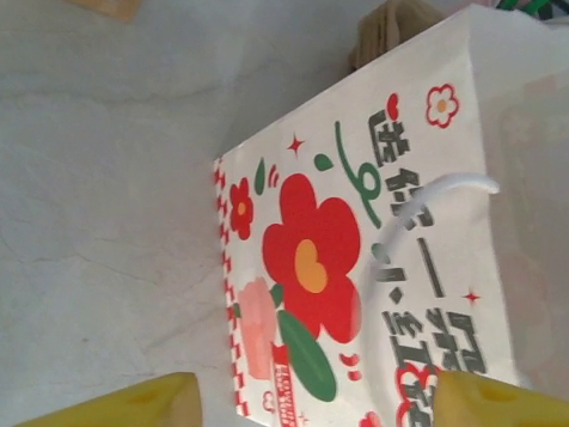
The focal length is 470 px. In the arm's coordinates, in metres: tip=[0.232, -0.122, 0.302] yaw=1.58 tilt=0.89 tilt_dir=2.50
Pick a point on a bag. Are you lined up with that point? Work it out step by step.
Bag: pixel (522, 285)
Where the gripper would land if lowered vertically: (66, 342)
Error right in the picture ~ 0.111 m
Error up in the picture ~ 0.027 m
Picture right, in the arm's axes = (cos(yaw), sin(yaw)) = (cos(1.58), sin(1.58)) = (-0.009, 1.000)
Picture up, in the arm's axes = (-sin(yaw), cos(yaw)) = (-1.000, -0.009)
Move = error right * picture right + error up * picture up = 0.111 * (-0.009, 1.000) + 0.027 * (-1.000, -0.009) = (-0.028, 0.111) m
New position = tip + move = (0.232, -0.122) + (-0.028, 0.111) = (0.204, -0.011) m
Length of the move = sqrt((-0.028)**2 + 0.111**2) = 0.114 m
Lined up (within 0.02 m)? 0.114 >= 0.02, so no
